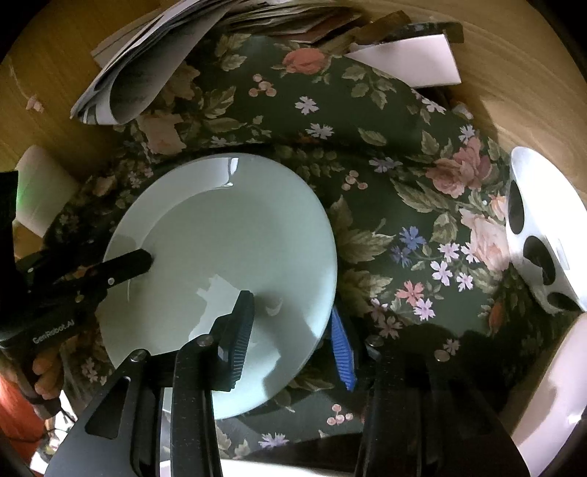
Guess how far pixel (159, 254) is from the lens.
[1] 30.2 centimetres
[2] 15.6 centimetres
[2] 15.6 centimetres
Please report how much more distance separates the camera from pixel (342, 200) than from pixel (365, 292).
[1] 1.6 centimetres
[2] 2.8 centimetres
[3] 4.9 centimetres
[2] 2.8 centimetres
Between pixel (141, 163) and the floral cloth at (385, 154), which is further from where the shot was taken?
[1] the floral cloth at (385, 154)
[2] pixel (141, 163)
[2] pixel (141, 163)
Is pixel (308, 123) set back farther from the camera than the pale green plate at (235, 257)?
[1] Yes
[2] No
[2] No
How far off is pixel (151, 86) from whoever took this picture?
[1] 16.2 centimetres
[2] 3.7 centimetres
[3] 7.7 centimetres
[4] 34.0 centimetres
[3] 7.7 centimetres
